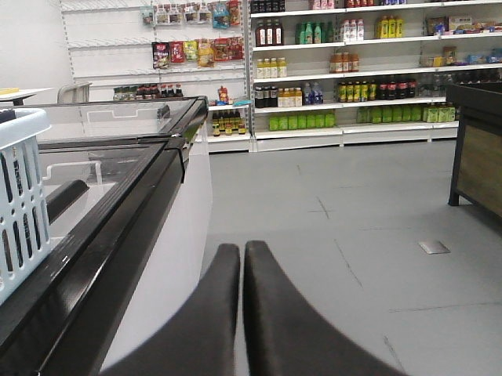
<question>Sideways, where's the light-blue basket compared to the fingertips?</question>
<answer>19.7 centimeters left</answer>
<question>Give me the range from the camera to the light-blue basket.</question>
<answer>About 35.0 centimeters</answer>
